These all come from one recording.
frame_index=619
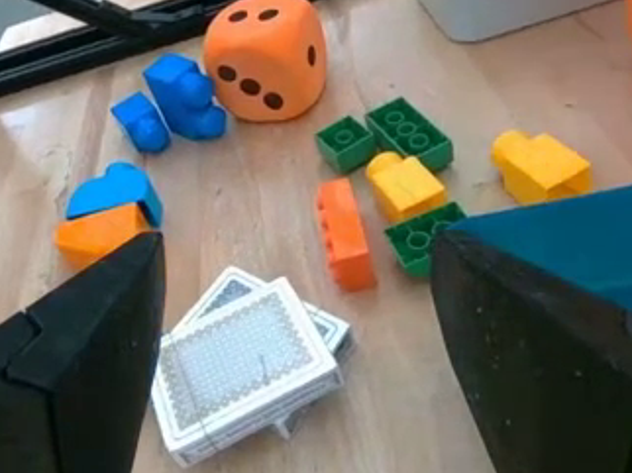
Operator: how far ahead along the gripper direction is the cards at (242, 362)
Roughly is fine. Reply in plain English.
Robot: In the gripper's forward direction, the gap from the tips to the cards at (242, 362) measures 167 millimetres.
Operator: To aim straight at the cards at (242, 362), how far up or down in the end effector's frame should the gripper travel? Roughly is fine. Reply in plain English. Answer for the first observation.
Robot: Aligning the fingers with the cards at (242, 362), as seen in the wrist camera, takes a vertical move of 159 millimetres down.
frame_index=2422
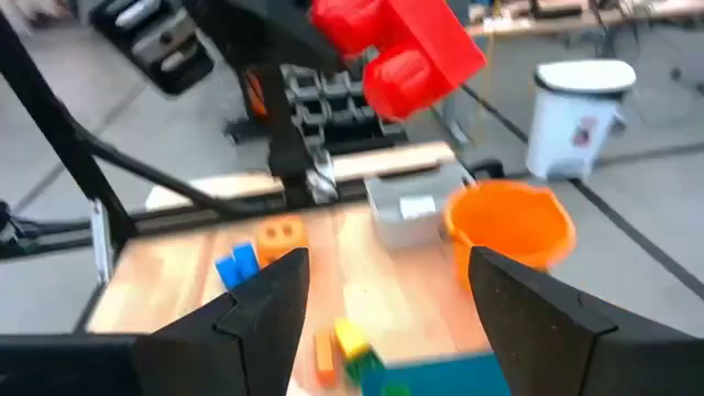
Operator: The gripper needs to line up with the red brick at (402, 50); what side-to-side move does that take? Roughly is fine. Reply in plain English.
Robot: The lateral offset of the red brick at (402, 50) from the gripper fingertips is 8 millimetres right.
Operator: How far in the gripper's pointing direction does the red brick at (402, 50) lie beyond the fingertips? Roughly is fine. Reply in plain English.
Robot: For the fingertips to be even with the red brick at (402, 50), the arm must advance 48 millimetres.
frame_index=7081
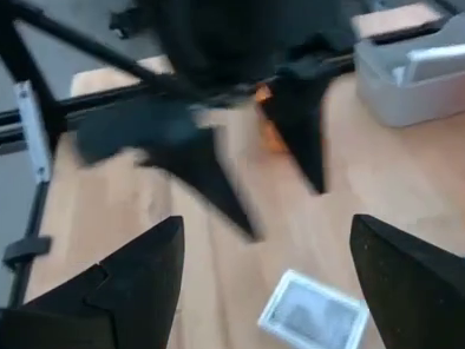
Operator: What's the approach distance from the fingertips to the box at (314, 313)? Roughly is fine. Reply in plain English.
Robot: Depth-wise, along the approach, the box at (314, 313) lies in front of the fingers by 202 millimetres.
